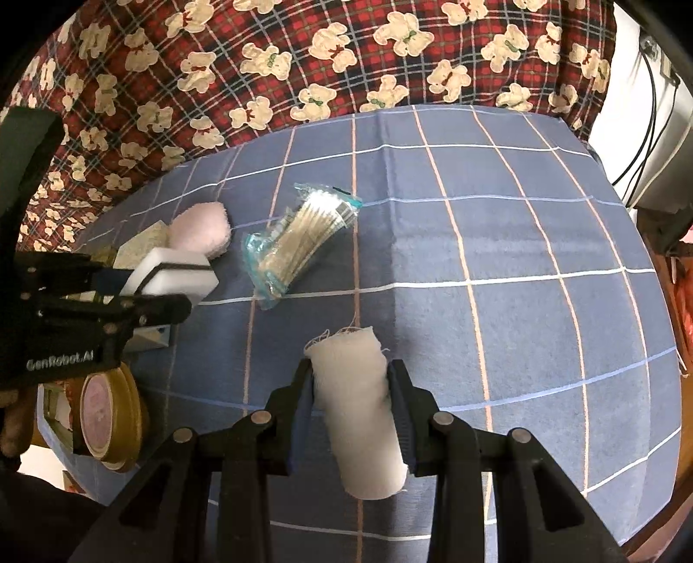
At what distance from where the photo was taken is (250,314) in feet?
0.70

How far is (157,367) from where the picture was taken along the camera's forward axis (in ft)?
0.69

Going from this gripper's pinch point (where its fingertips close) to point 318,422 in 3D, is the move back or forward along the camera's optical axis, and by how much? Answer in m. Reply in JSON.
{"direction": "forward", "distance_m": 0.040}

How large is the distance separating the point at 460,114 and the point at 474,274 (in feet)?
0.86

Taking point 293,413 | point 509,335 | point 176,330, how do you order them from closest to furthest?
point 293,413
point 509,335
point 176,330

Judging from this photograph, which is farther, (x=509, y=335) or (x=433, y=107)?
(x=433, y=107)

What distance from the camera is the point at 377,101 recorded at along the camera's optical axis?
0.31m

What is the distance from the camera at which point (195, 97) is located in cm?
25.4

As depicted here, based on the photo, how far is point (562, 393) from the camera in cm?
13.7

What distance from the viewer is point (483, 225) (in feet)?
0.68

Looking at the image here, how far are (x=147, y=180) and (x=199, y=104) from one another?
221 mm

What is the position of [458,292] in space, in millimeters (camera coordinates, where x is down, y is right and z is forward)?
(-4, 81, 187)

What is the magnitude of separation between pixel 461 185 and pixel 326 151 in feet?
0.54

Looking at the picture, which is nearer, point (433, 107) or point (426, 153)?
point (426, 153)

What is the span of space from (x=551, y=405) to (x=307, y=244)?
8.84 inches

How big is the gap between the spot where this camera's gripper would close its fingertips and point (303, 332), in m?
0.08

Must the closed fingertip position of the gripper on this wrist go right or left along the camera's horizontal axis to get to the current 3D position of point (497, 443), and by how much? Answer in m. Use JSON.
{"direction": "right", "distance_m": 0.046}

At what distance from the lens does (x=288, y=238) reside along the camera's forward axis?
0.21 metres

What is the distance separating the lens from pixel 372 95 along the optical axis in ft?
0.98

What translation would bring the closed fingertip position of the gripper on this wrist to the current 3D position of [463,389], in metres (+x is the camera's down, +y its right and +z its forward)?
(0.025, 0.074, 0.029)

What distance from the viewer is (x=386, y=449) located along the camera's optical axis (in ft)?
0.33

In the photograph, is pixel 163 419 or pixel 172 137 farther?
pixel 172 137

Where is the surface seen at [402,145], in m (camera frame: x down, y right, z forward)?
(-0.178, 0.061, 0.271)

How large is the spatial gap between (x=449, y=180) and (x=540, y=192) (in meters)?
0.10

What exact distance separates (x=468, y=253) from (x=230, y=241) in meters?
0.23

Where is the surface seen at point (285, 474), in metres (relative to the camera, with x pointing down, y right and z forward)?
(0.052, -0.019, 0.064)

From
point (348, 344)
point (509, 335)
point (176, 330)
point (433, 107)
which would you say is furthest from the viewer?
point (433, 107)
